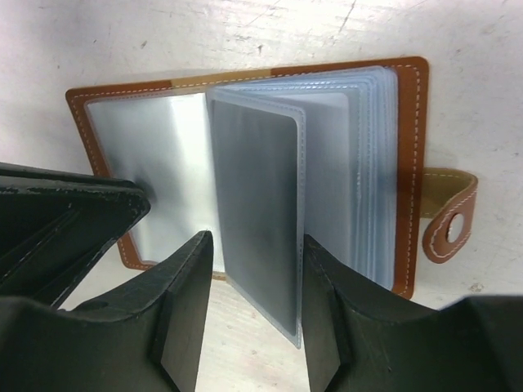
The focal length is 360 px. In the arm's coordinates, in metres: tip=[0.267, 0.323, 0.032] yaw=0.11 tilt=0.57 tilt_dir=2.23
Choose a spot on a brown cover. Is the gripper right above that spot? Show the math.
Brown cover: at (449, 183)
Going straight down, the gripper lands at: (256, 233)
Offset right in the image ≈ 0.074 m
Offset up in the image ≈ 0.026 m
Image right, in the arm's axes = (cos(yaw), sin(yaw)) = (cos(0.11), sin(0.11)) = (0.994, 0.110)
Image up, in the arm's axes = (-sin(yaw), cos(yaw)) = (-0.110, 0.994)
Move = offset right × image right + offset up × image up = 0.074 × (0.994, 0.110) + 0.026 × (-0.110, 0.994) = (0.071, 0.034) m
New position = tip + move = (0.267, 0.323) + (0.071, 0.034) = (0.338, 0.357) m
Length of the move = √(0.071² + 0.034²) = 0.079 m
Lined up (within 0.02 m)? 0.079 ≥ 0.02, so no
